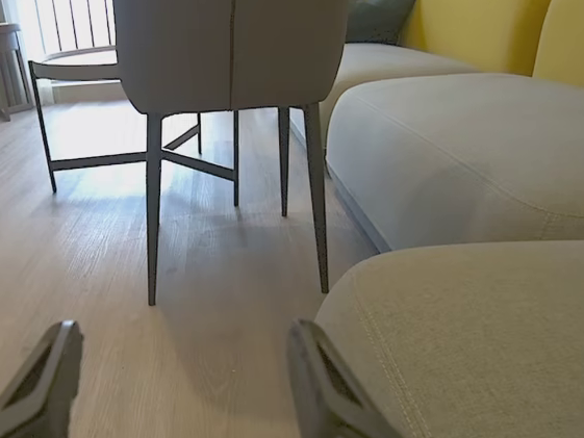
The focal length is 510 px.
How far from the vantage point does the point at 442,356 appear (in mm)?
396

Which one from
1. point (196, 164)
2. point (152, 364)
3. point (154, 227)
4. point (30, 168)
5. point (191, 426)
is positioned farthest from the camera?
point (30, 168)

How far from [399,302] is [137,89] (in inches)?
27.09

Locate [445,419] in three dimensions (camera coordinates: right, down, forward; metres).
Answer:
(0.096, 0.130, 0.347)

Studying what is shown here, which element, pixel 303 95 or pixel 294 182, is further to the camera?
pixel 294 182

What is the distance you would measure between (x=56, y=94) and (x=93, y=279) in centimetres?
275.3

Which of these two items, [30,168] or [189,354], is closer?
[189,354]

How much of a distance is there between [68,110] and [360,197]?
2.531 meters

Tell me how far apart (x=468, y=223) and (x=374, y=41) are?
186.0 centimetres

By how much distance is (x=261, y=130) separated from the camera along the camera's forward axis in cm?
248.5

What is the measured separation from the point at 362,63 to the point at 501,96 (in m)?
0.759

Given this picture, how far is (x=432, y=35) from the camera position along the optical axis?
2.276 metres

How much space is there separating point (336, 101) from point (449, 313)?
4.496 ft

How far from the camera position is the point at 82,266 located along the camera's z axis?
4.061ft

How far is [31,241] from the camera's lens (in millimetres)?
1383

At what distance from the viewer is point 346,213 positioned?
5.063 ft

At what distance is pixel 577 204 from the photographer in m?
0.714

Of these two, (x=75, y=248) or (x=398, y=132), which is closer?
(x=398, y=132)

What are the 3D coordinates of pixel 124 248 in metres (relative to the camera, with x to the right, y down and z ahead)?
(-0.455, 0.078, 1.343)

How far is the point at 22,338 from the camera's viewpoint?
949mm

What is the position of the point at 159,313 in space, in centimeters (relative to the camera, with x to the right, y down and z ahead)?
(-27.7, 20.1, 104.4)

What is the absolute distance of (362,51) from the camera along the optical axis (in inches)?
88.11

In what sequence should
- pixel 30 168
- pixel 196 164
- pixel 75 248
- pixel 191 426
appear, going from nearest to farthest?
1. pixel 191 426
2. pixel 75 248
3. pixel 196 164
4. pixel 30 168
